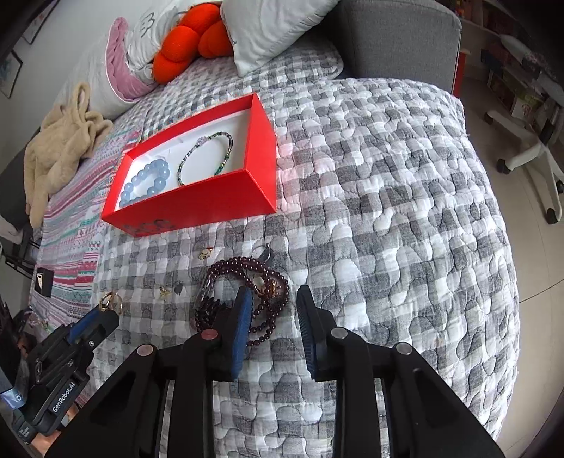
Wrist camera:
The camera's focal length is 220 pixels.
**Could you work out the distance between the surface at <367, 73> and the surface at <399, 125> in cm?**
15.1 cm.

**Could you work out the distance between the surface at <136, 237> and the surface at <163, 359> in cm?**
20.7 cm.

**Could you work out the distance between the surface at <393, 329> and the surface at <222, 298> in cm?**
12.5 cm.

**distance camera the surface at <163, 359>
I need it in cm.**
6.5 cm.

**What depth does the camera see the surface at <222, 298> at in cm?**
16.0 cm.

**What is the depth value of the surface at <393, 329> in cm?**
11.4 cm.

**Which one is more distant from the lens: the surface at <399, 125> or the surface at <136, 237>?**
The surface at <136, 237>.

**Determine whether the surface at <163, 214> is located at a distance greater than 8 cm from the camera.**
Yes.

